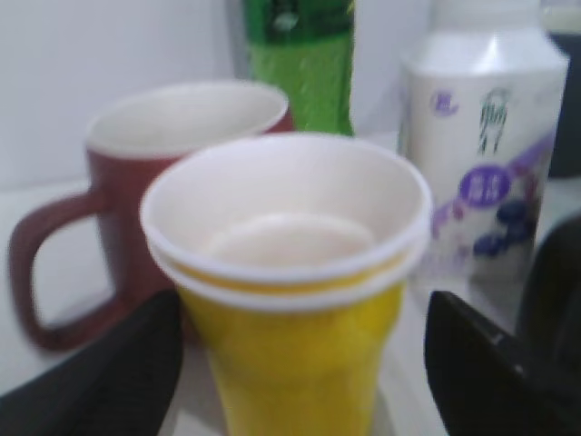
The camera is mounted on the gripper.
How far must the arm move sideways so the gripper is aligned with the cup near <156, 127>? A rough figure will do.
Left by 61 millimeters
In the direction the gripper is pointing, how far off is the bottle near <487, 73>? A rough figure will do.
64 millimeters
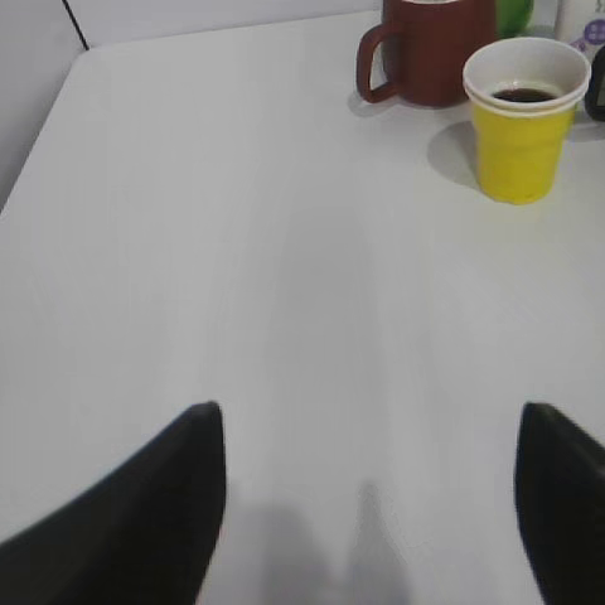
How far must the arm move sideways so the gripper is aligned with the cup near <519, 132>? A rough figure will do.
Right by 92 millimeters
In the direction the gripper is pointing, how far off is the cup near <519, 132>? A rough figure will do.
265 millimeters
